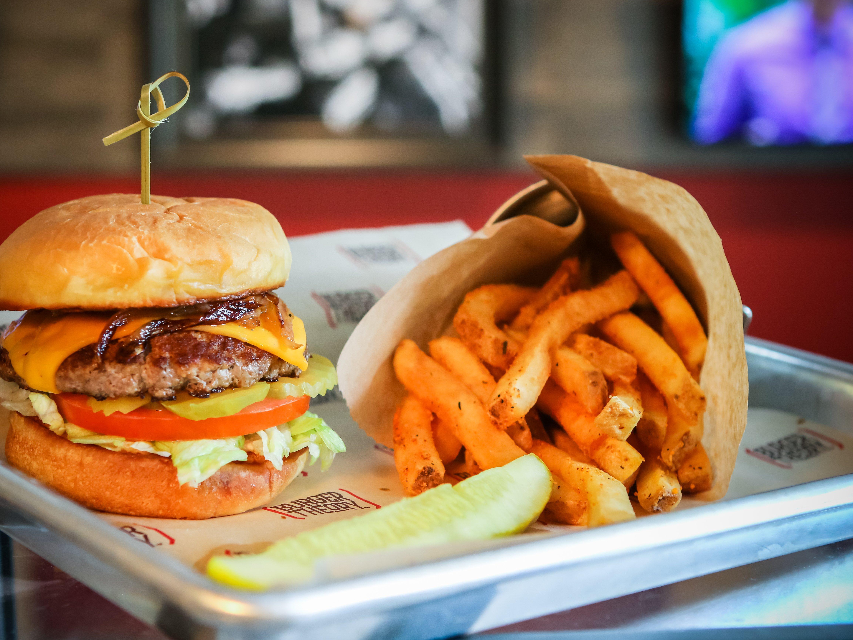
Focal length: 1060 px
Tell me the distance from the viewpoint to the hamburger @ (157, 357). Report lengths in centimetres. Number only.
35.9
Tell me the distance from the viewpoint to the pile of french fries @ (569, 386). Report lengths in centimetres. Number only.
35.8
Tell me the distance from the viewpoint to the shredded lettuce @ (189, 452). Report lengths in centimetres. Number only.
35.8
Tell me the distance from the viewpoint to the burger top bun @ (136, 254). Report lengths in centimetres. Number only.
35.1
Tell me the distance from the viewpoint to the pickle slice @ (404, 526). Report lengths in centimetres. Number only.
29.6
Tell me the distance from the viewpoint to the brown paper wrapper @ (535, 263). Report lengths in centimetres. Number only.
43.6
